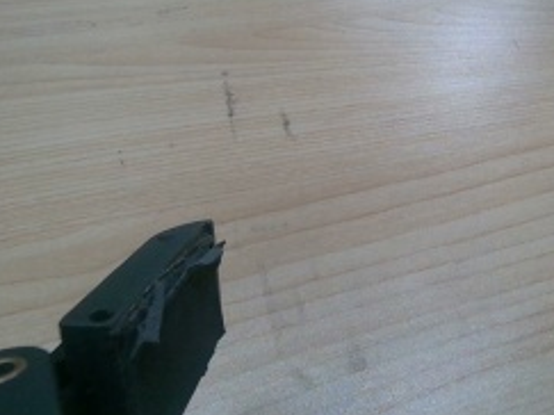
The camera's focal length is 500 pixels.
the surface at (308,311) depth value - 15 cm
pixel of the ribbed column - ribbed column not found
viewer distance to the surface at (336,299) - 15 cm
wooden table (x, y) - (381,85)
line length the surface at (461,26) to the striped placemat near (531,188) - striped placemat not visible
